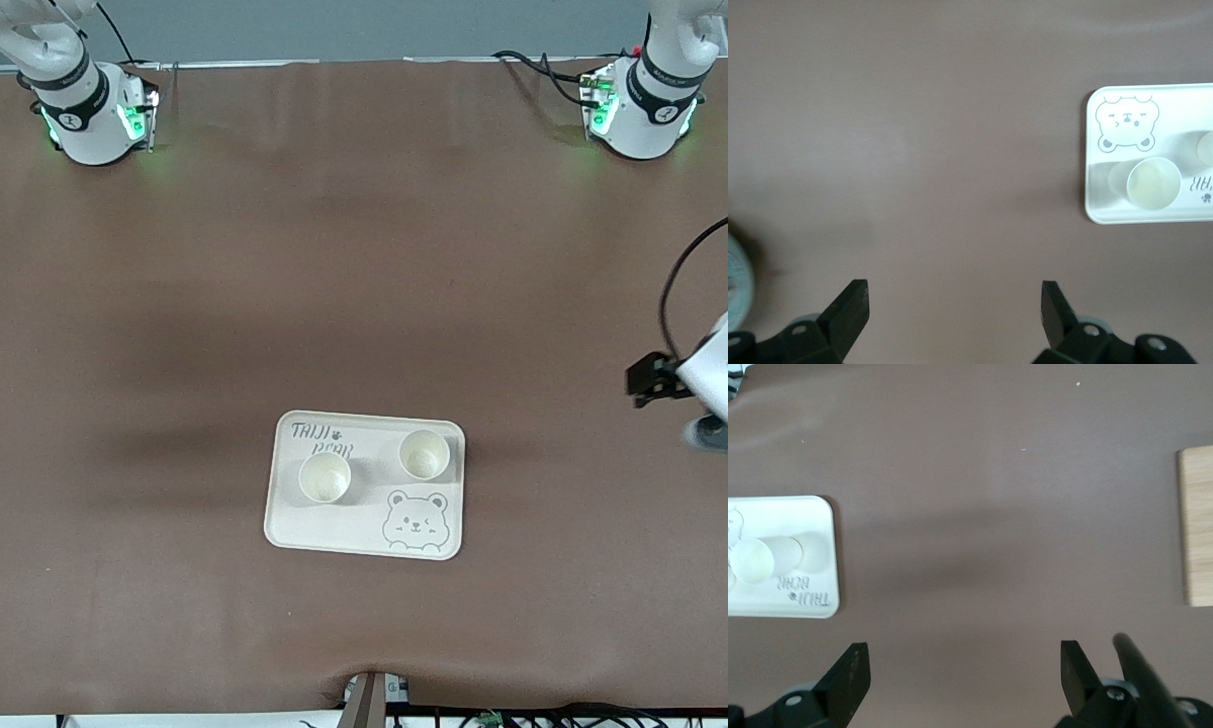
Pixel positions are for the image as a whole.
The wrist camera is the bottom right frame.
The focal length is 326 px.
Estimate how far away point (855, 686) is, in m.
0.132
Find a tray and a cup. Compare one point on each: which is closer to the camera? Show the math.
Tray: at (816, 611), depth ≈ 58.8 cm
Cup: at (753, 560), depth ≈ 51.3 cm
Comparison: 51.3 < 58.8
Closer: cup
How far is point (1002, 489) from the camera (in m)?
0.524
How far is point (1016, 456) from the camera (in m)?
0.515
